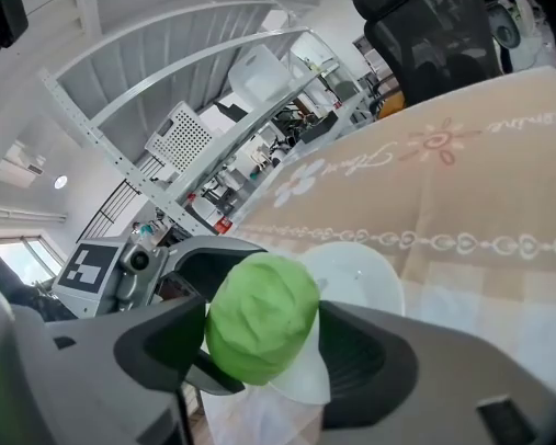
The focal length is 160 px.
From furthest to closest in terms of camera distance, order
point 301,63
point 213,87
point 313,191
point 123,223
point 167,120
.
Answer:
1. point 123,223
2. point 301,63
3. point 213,87
4. point 167,120
5. point 313,191

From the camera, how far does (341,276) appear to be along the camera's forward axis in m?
0.160

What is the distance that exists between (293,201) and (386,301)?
0.976ft

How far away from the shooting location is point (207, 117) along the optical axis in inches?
150.61

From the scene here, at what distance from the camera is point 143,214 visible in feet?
16.667

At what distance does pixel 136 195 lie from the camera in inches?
193.10

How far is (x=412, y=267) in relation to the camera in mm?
118

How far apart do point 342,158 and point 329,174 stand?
5.2cm

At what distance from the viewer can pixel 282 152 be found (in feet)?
6.013

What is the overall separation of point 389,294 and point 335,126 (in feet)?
4.282

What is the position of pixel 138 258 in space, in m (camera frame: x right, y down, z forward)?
(-0.138, 0.038, 0.131)

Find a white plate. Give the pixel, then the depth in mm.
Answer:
(360, 276), 145 mm

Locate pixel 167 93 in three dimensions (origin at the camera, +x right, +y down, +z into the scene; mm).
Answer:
(-560, -662, 594)

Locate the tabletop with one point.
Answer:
(502,195)

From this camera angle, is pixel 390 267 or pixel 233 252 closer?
pixel 390 267

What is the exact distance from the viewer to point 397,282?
0.114 metres

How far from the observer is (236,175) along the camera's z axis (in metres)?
5.029

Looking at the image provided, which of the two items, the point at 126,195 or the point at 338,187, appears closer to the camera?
the point at 338,187

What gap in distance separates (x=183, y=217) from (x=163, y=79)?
2.056 ft
